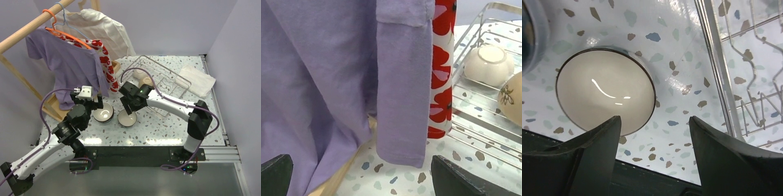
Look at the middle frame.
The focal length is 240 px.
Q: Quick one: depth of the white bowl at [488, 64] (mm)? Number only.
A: 460
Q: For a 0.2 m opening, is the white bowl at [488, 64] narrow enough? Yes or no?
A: yes
